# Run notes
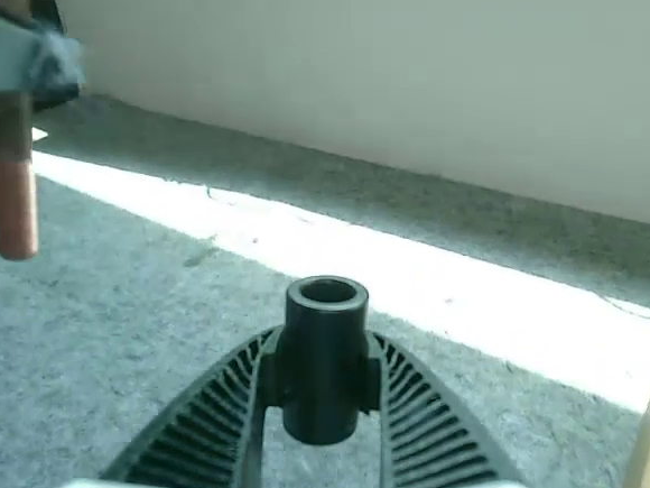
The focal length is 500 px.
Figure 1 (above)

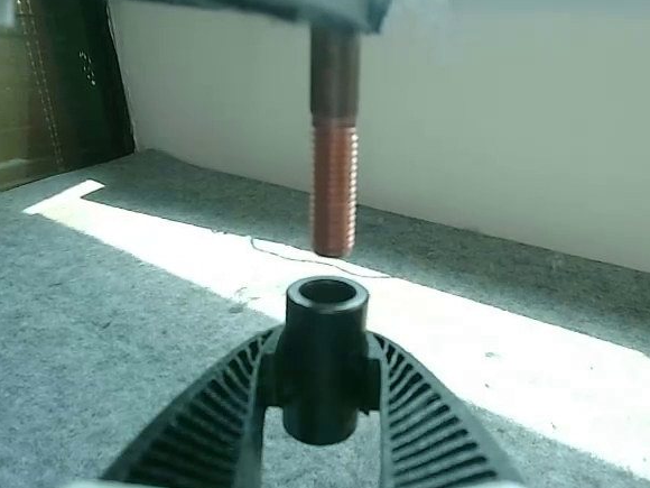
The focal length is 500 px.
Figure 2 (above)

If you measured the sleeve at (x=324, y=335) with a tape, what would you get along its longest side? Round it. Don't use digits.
four centimetres
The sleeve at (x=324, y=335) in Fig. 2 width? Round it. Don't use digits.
two centimetres
